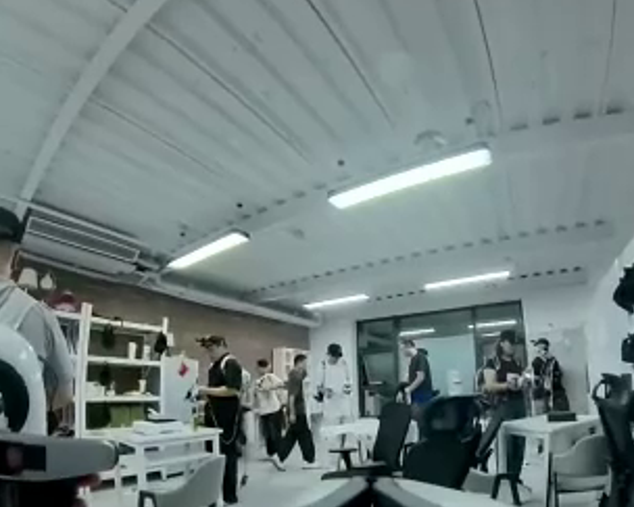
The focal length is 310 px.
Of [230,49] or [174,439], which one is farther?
[174,439]

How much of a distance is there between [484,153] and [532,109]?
0.55m

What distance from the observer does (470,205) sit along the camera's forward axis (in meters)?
3.00

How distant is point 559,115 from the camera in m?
1.80

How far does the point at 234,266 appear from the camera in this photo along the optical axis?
4.60 meters

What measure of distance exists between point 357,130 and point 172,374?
3498 millimetres

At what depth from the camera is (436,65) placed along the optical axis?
170.0 cm

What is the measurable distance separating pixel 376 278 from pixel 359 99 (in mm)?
2840

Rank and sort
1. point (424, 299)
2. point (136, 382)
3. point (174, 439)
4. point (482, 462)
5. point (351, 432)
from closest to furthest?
1. point (482, 462)
2. point (174, 439)
3. point (351, 432)
4. point (136, 382)
5. point (424, 299)

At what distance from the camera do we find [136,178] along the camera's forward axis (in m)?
2.74

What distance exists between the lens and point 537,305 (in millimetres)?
3894

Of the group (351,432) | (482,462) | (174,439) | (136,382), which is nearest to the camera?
(482,462)

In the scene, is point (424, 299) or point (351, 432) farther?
point (424, 299)

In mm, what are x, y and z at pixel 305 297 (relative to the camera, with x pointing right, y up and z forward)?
(-183, -657, 4819)

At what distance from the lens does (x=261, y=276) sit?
502.3 centimetres

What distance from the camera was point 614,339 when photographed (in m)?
3.05

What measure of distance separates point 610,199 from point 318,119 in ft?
9.74

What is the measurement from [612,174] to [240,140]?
3.17 meters

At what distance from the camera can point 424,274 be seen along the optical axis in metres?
4.27

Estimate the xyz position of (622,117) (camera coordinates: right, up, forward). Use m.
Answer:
(2.024, 1.091, 1.571)

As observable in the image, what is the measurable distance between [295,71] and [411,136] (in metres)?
0.93

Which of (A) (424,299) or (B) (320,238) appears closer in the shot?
(B) (320,238)

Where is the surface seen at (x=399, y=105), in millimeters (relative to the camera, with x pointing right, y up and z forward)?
(506, 989, 2008)
